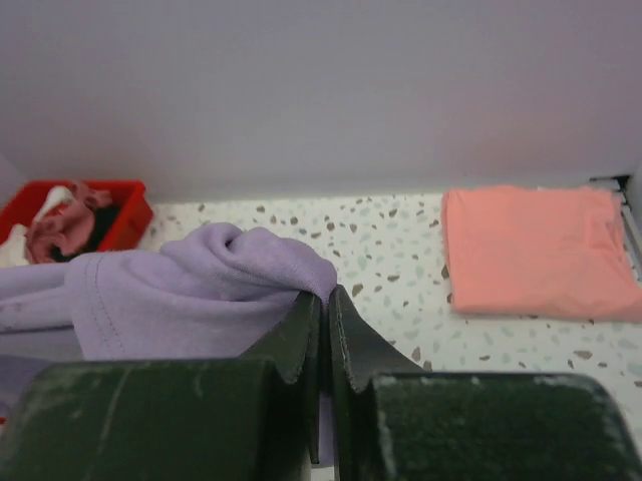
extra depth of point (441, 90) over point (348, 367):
49.7 cm.
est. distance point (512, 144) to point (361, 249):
29.5 cm.
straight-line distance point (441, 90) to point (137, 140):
53.4 cm.
